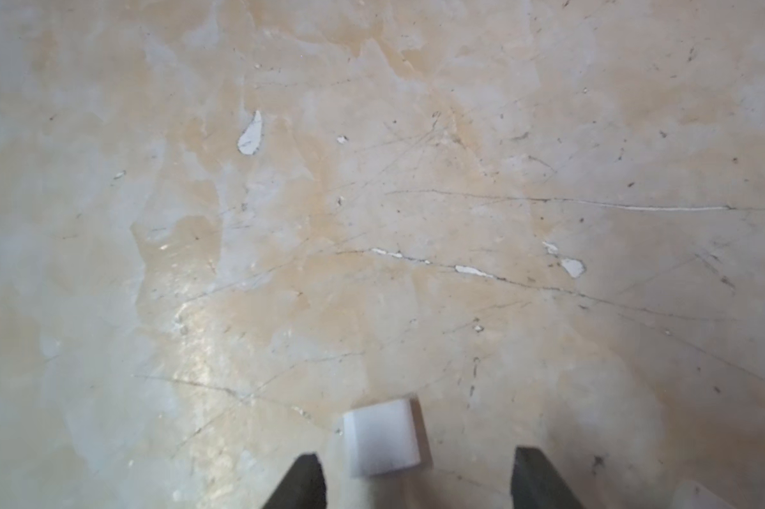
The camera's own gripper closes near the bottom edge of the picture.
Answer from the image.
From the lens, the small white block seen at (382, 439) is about 12 centimetres away.
